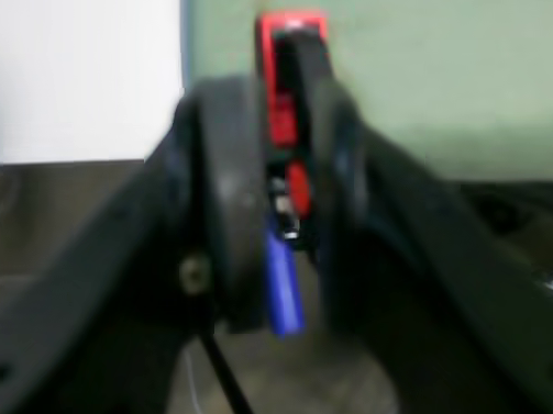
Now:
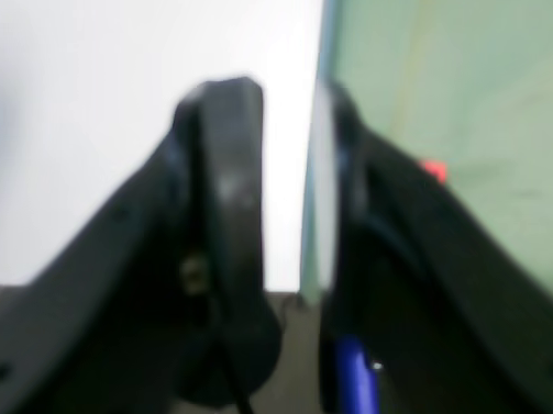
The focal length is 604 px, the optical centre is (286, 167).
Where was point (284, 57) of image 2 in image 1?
out of view
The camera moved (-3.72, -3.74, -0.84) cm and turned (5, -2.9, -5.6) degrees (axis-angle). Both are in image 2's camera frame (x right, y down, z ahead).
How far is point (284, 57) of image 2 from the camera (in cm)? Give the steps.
In image 1: out of view, so can't triangulate
Depth ≈ 24.3 cm
